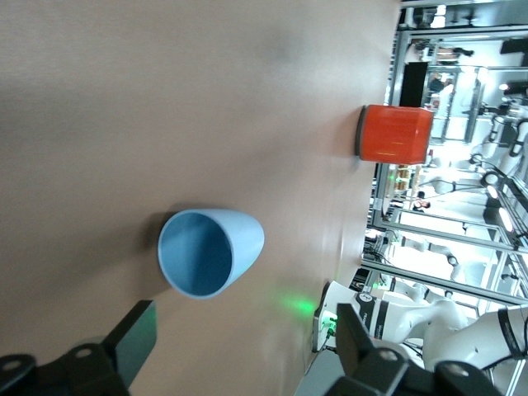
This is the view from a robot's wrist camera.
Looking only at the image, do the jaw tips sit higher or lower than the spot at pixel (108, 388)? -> Higher.
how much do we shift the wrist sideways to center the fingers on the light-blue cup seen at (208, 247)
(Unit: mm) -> Left: 55 mm.
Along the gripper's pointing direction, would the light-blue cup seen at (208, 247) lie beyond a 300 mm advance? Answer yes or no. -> No.
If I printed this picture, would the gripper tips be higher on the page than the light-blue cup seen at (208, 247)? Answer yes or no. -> No.
